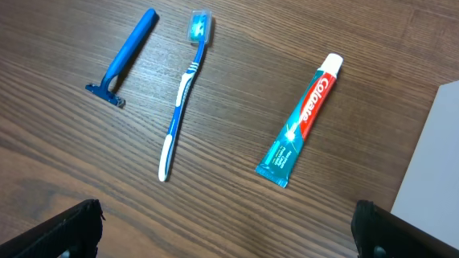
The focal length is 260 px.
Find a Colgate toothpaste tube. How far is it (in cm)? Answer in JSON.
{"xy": [302, 120], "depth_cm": 25.9}
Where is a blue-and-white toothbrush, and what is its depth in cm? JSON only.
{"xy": [183, 96], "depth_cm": 27.8}
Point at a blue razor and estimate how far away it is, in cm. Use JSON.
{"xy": [125, 54], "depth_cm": 27.6}
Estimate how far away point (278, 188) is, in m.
0.271
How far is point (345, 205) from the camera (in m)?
0.267
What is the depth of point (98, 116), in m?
0.287
